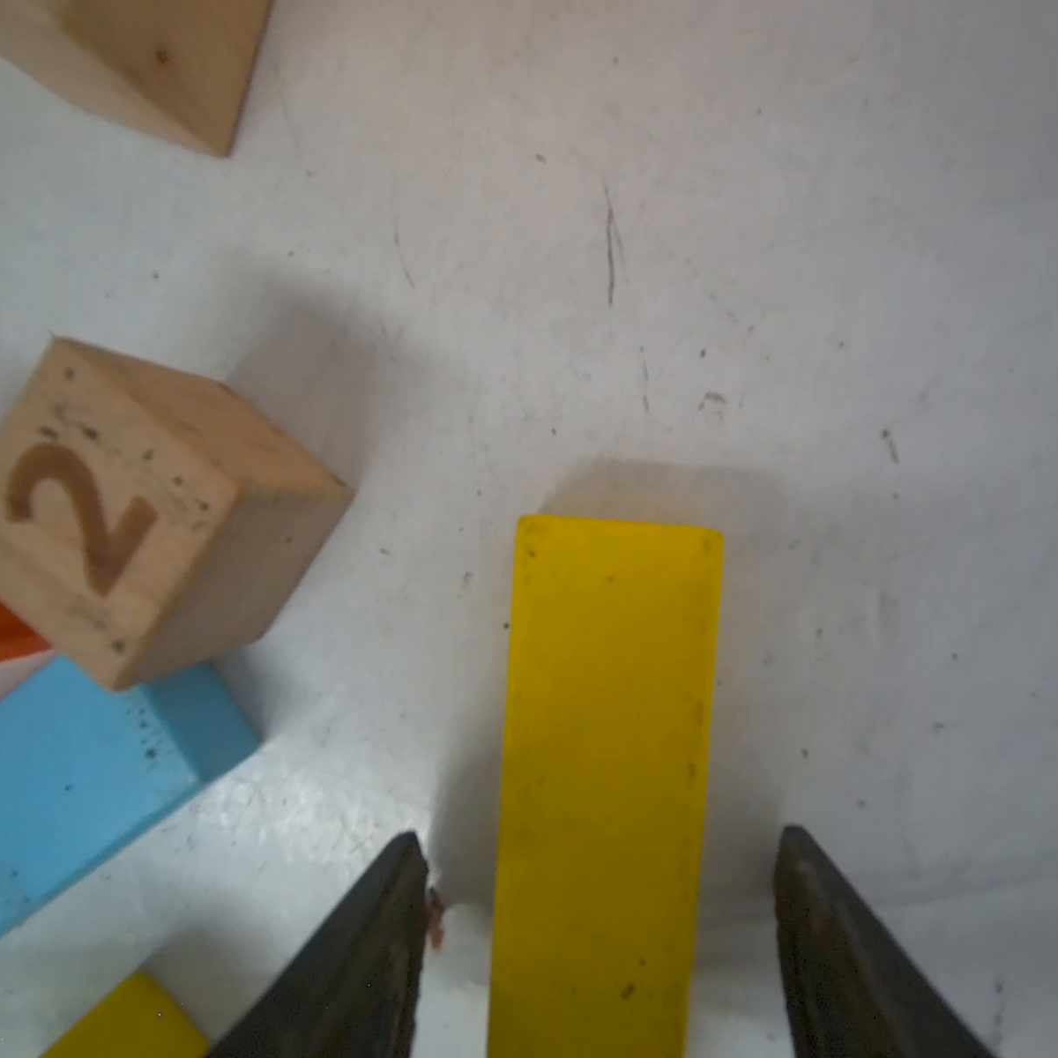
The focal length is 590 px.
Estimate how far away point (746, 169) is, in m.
0.094
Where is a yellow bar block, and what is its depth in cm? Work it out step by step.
Pixel: (615, 585)
Edge pixels: (502, 786), (704, 798)
Span in pixels = sqrt((704 - 502)^2 + (798 - 786)^2) = 202 px
Real span: about 2.9 cm
Distance = focal length * real span / span in pixels = 590 * 2.9 / 202 = 8.5 cm
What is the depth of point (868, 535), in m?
0.095
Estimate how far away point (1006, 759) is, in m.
0.095
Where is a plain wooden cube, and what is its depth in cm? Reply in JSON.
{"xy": [145, 516], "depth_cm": 7.2}
